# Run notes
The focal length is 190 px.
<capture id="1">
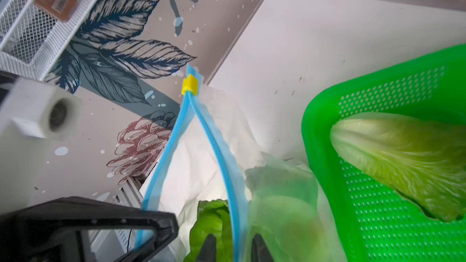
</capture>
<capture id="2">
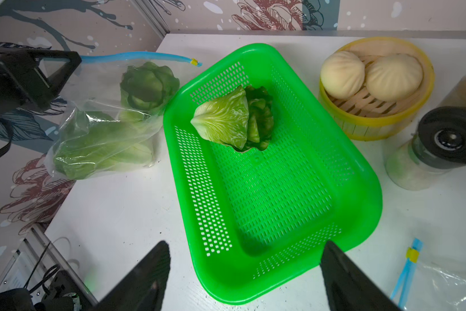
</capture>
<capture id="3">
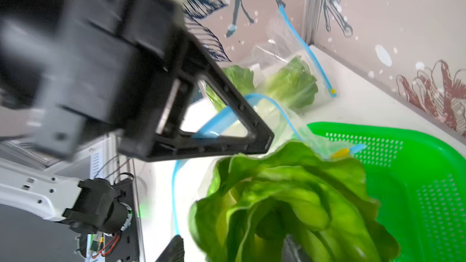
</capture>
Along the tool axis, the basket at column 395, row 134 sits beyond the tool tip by 9.6 inches.
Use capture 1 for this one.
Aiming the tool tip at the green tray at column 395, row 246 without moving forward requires 9.8 inches right and 7.0 inches down.
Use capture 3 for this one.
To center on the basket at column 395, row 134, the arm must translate right.
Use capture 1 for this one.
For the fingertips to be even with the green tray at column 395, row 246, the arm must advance 4.9 inches.
